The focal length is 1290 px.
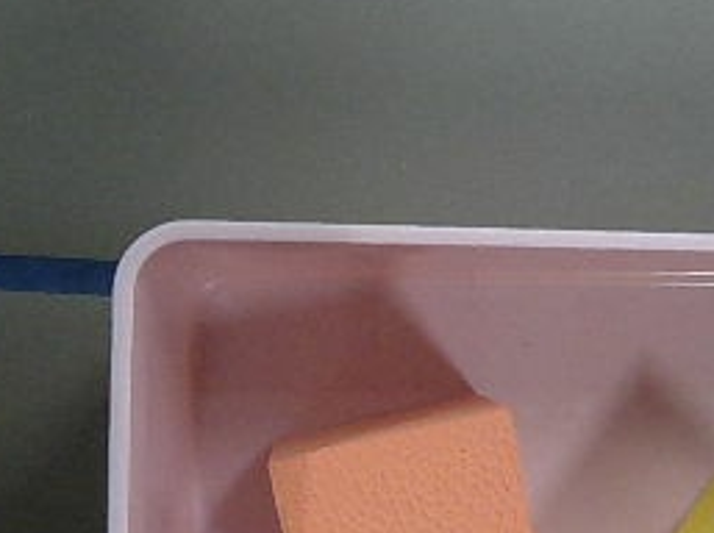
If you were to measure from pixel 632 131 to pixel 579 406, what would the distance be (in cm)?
8.6

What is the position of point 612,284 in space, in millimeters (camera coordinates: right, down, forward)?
(78, 6, 388)

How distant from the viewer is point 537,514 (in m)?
0.386

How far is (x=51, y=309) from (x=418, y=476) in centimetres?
12.2

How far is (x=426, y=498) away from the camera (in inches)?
12.68

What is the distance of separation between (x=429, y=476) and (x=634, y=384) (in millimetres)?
95

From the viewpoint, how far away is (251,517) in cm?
38.1

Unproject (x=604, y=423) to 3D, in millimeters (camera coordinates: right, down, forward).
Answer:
(75, 48, 388)

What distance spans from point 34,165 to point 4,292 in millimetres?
37

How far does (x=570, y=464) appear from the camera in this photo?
1.268 ft

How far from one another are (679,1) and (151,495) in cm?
21.6

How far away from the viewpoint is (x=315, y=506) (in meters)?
0.321

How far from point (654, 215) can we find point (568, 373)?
0.183ft

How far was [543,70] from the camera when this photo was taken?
1.281 feet

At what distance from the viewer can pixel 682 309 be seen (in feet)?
1.278

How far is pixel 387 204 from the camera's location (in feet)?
1.268

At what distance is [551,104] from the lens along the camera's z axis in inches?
15.37

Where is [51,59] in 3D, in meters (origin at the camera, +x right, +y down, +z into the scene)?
(-0.086, -0.059, 0.382)
